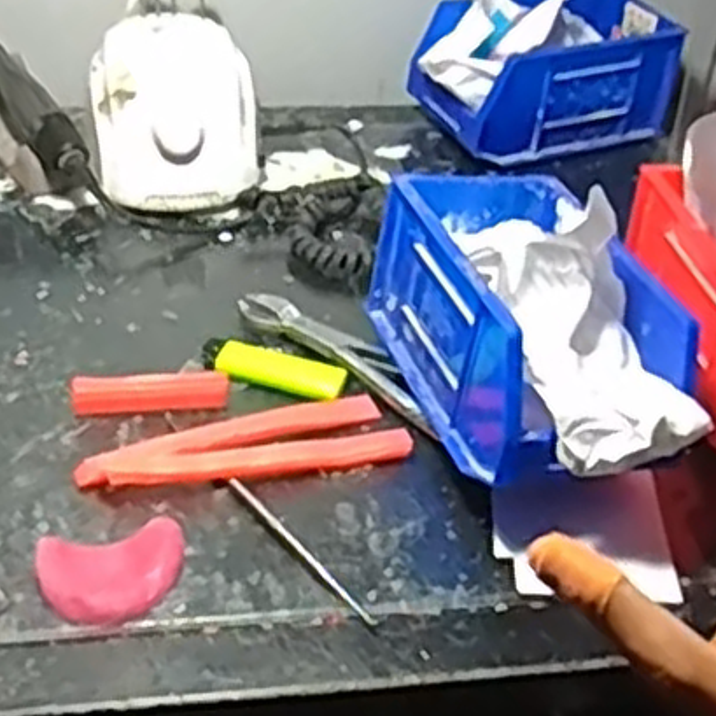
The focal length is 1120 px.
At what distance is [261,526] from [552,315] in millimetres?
166

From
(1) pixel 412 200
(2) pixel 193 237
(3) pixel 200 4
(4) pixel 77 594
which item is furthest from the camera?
(3) pixel 200 4

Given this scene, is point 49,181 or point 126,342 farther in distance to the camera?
point 49,181

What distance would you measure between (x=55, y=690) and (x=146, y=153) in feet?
1.131

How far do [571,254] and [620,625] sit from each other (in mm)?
274

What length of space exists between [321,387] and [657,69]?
37.0cm

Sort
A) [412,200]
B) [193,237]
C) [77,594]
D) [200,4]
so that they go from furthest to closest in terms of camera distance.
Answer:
[200,4] → [193,237] → [412,200] → [77,594]

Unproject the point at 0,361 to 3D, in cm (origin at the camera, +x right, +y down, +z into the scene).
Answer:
(-18.9, 0.2, 59.6)

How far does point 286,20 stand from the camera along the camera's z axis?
81.7 cm

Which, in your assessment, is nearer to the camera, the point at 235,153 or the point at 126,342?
the point at 126,342

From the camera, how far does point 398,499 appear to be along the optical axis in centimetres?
54.2

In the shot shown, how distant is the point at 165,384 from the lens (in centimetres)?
57.6

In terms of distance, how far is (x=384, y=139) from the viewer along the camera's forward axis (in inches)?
31.68

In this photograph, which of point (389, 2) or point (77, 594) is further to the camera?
point (389, 2)

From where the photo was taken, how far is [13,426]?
562mm

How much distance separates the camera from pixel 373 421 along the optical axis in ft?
1.873

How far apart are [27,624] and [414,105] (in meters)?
0.516

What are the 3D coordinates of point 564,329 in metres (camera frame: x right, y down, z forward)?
(0.095, -0.013, 0.515)

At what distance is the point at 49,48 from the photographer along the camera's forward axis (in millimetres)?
780

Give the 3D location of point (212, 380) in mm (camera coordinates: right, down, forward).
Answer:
(-74, 11, 578)

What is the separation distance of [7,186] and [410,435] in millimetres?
328

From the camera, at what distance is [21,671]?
0.464 meters

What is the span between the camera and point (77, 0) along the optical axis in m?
0.768
